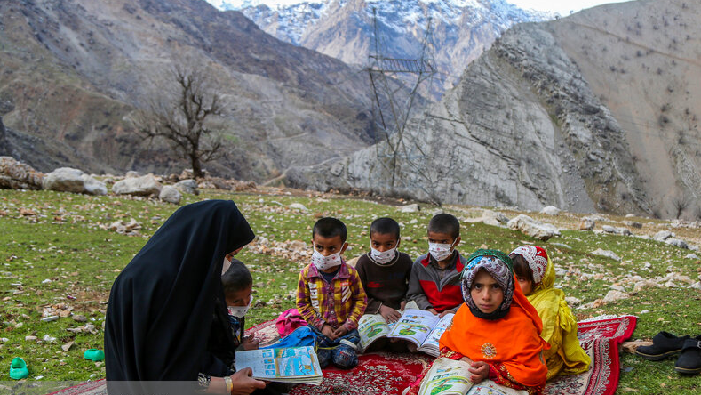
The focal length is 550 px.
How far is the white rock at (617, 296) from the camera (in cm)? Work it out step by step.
Opposite edges: (603, 297), (629, 295)
Physical size: about 32.2 cm
Apparent size = sqrt((629 - 603)^2 + (297 - 295)^2) = 26 px
Depth = focal length * physical size / apparent size = 550 * 32.2 / 26 = 681.2 cm
